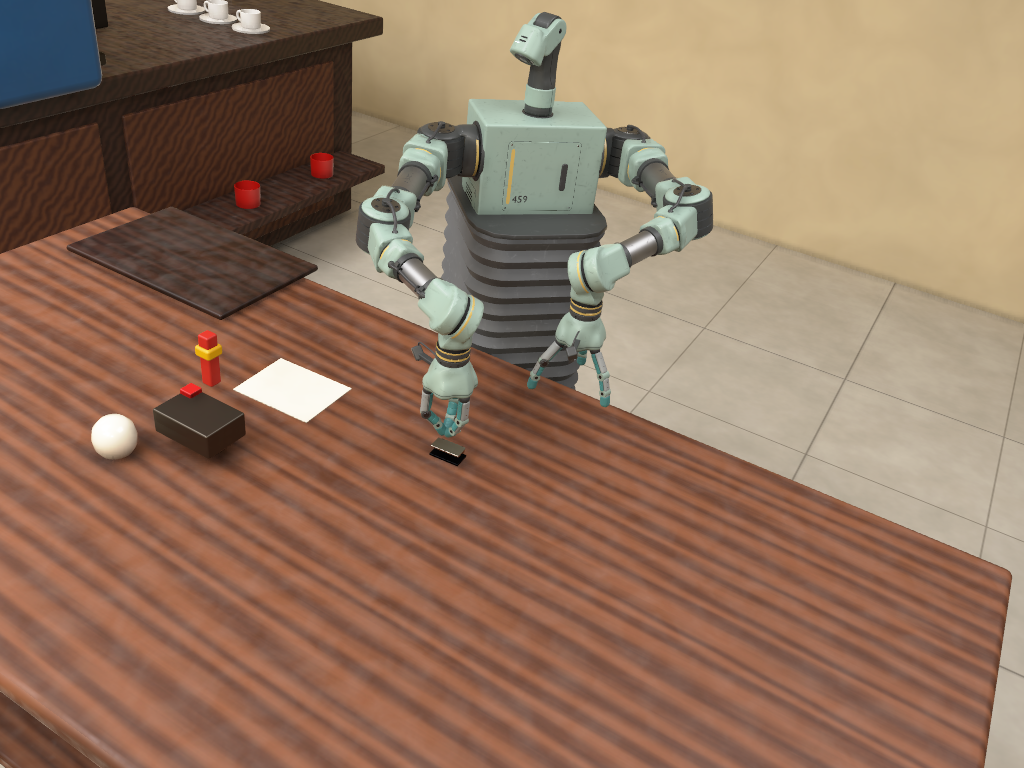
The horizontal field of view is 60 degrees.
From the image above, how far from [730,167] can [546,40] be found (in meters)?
3.099

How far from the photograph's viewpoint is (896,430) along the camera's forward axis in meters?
3.414

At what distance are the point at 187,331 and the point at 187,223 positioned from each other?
1.653 ft

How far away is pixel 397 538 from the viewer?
4.771 ft

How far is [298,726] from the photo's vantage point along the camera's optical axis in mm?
1156

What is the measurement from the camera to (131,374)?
1743 millimetres

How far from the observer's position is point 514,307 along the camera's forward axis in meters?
2.017

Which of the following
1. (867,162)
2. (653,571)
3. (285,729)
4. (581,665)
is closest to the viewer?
(285,729)

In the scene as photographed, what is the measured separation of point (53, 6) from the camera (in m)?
2.590

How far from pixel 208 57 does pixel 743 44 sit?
2.553m

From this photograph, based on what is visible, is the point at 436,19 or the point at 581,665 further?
the point at 436,19

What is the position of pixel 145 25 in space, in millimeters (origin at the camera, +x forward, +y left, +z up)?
(3496, 1438, 1406)

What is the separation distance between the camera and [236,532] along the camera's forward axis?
56.15 inches

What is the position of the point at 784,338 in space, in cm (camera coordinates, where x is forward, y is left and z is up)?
(391.4, -119.7, 20.0)

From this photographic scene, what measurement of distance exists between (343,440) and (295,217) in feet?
8.843

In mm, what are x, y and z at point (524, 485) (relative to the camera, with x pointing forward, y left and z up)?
(1597, -22, -182)

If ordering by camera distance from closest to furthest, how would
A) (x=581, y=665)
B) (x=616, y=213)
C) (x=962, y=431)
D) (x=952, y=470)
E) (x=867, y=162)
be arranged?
(x=581, y=665) < (x=952, y=470) < (x=962, y=431) < (x=867, y=162) < (x=616, y=213)

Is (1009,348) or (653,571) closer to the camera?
(653,571)

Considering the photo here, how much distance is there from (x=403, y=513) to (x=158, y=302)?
2.816ft

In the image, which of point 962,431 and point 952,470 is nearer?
point 952,470

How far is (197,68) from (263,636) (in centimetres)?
259.9

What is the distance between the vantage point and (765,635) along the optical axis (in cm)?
136.9

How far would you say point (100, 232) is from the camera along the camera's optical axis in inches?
87.09
